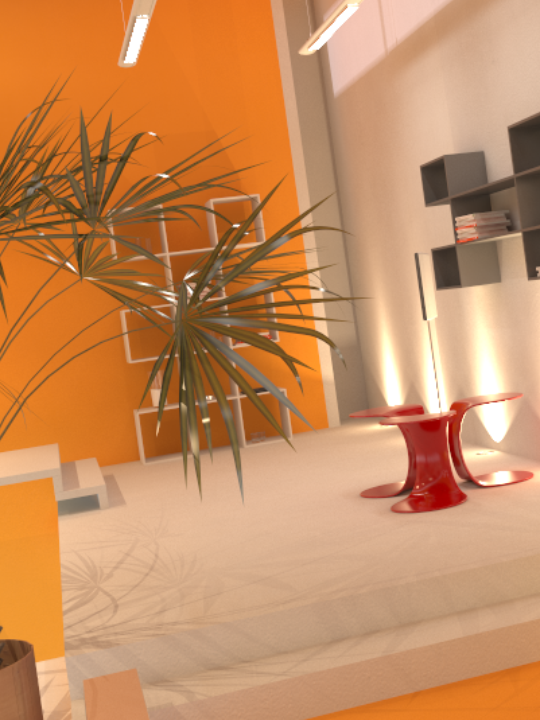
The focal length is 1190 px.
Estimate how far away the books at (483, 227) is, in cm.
684.7
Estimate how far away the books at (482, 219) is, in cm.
684.5
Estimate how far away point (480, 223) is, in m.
6.840
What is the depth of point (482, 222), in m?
6.845
